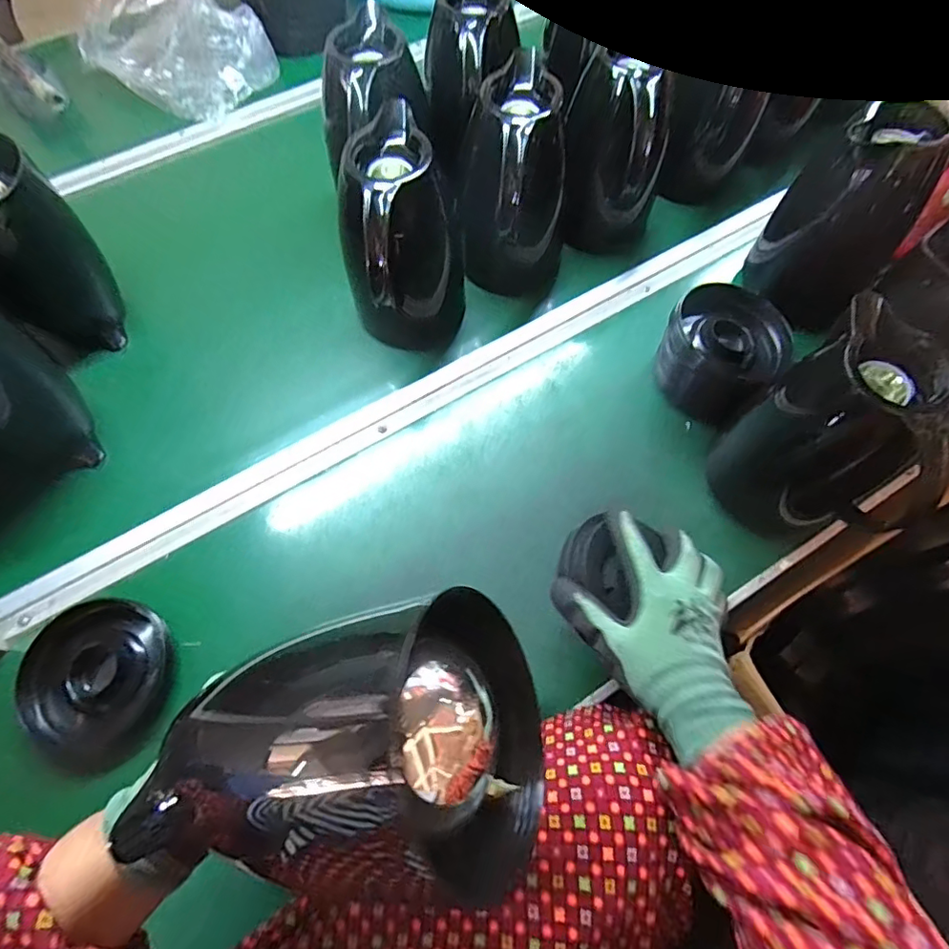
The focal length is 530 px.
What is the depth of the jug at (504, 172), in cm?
57.9
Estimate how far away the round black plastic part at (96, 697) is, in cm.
46.6
